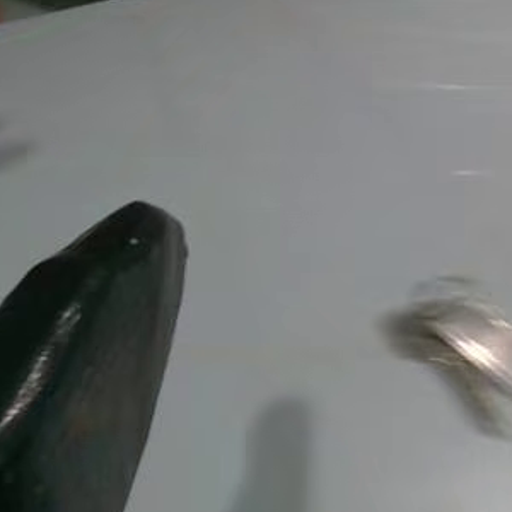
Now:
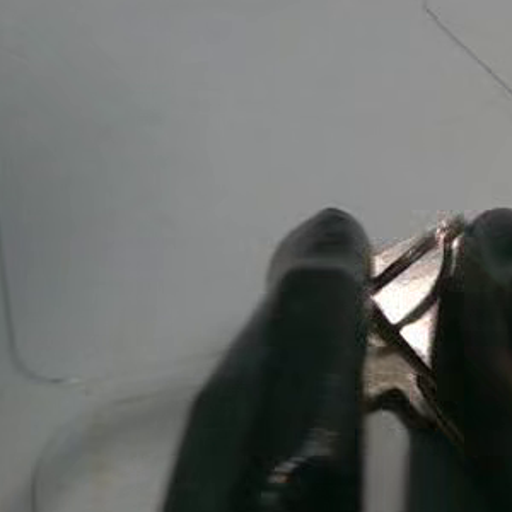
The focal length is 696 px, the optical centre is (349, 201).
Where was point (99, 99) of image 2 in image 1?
[235, 217]
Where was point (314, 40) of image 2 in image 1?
[352, 199]
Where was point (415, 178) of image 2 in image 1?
[397, 276]
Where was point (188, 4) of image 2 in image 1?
[282, 171]
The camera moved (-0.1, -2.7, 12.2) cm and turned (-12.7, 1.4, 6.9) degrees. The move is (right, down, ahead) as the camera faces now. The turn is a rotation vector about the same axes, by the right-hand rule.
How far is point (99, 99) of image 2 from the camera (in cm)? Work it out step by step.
In image 1: (235, 217)
Lens distortion: small
Corrected for the turn = (235, 217) rotated by (12.7, -1.4, -6.9) degrees = (209, 76)
Disparity in x = 209 - 99 = 110 px
Pixels from centre = 209 - 349 = -140 px
Depth = (focal length * move right - pixels from centre * move ahead) / disparity = (696 * (-0.1) - (-140) * 12.2) / 110 = (-69.6 - (-1708)) / 110 = 1638.4 / 110 = 14.9 cm
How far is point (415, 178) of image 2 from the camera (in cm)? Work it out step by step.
In image 1: (397, 276)
Lens distortion: small
Corrected for the turn = (397, 276) rotated by (12.7, -1.4, -6.9) degrees = (379, 116)
Disparity in y = 116 - 178 = -62 px
Pixels from centre = 116 - 201 = -85 px
Depth = (focal length * move down - pixels from centre * move ahead) / disparity = (696 * (-2.7) - (-85) * 12.2) / (-62) = (-1879.2 - (-1037)) / (-62) = -842.2 / (-62) = 13.6 cm
